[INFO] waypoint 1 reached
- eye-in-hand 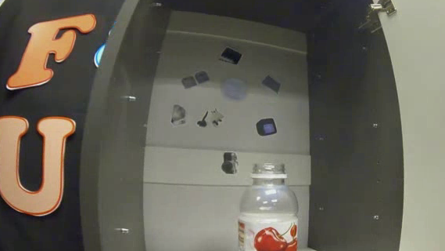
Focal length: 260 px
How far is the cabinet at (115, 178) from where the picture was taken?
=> 22.8 cm.
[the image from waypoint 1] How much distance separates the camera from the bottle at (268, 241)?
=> 21.4 cm.
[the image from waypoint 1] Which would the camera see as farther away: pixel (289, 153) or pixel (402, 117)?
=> Pixel (289, 153).
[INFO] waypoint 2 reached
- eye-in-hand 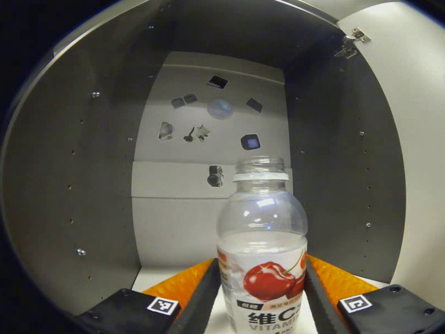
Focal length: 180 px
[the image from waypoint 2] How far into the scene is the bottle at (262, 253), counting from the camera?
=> 8.8 cm.
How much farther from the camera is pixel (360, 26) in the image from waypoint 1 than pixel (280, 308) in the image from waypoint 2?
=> 30.6 cm.
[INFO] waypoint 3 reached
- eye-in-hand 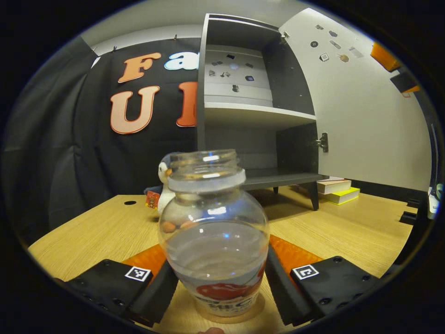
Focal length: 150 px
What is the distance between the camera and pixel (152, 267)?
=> 7.3 cm.
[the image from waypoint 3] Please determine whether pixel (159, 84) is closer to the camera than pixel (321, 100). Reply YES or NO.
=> NO.
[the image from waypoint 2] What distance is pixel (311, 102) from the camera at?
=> 33.5 cm.
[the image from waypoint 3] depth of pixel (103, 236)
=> 25.4 cm.
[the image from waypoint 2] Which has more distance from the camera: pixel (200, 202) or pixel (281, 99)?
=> Pixel (281, 99).
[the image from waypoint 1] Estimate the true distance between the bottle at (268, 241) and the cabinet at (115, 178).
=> 16.6 cm.
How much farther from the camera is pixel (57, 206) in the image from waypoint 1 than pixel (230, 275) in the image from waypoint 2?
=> 44.8 cm.
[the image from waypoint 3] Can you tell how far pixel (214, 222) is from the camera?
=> 7.3 cm.
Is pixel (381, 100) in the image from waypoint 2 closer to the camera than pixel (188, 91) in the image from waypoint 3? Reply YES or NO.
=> YES.
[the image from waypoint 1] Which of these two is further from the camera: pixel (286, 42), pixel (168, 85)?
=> Pixel (286, 42).
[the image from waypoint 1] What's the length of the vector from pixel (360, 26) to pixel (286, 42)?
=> 24.1 cm.
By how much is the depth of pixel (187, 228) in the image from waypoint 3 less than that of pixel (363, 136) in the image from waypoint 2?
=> 13.2 cm.
